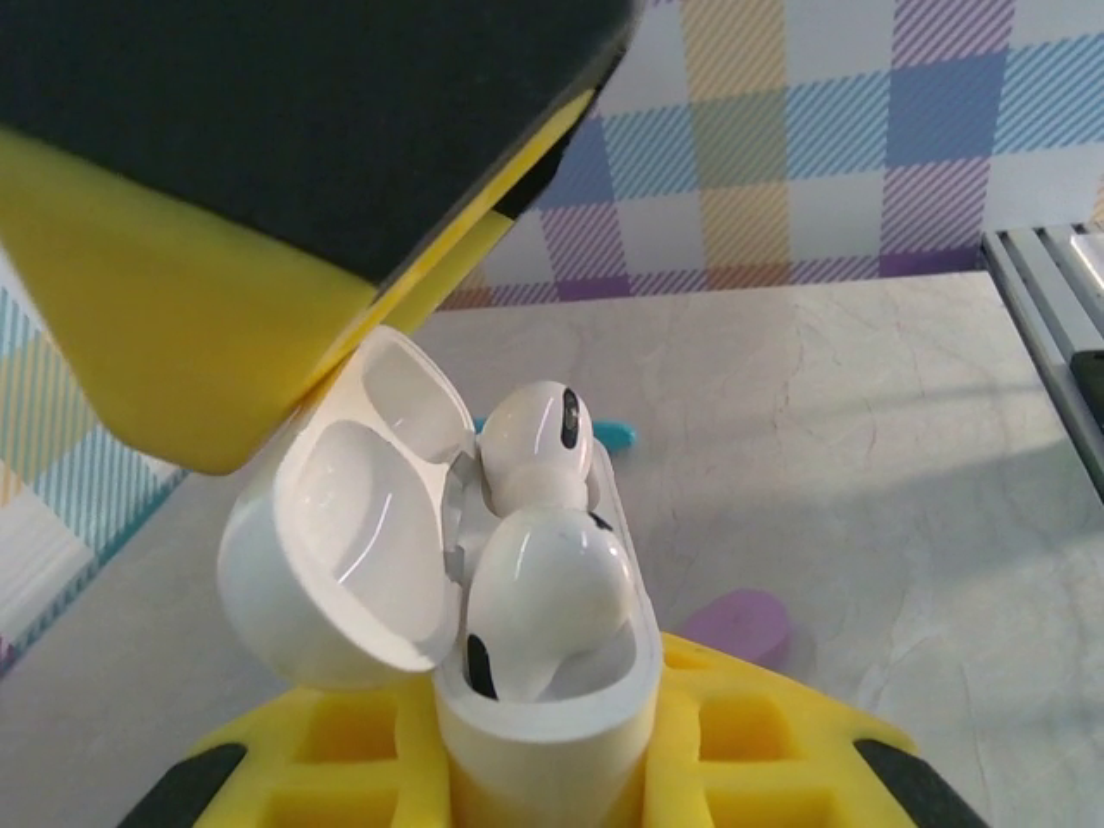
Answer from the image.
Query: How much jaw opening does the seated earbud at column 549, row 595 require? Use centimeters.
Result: 1.5 cm.
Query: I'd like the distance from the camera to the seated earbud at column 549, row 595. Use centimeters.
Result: 6.0 cm.
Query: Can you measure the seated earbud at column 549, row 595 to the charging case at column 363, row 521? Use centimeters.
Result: 1.9 cm.
